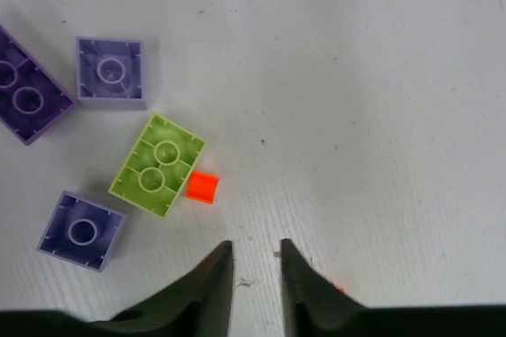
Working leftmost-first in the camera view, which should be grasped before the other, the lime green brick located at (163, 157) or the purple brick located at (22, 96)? The purple brick
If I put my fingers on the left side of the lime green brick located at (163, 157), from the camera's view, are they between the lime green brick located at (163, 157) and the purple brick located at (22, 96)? Yes
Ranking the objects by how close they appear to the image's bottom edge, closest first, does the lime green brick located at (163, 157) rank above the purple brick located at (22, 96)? Yes
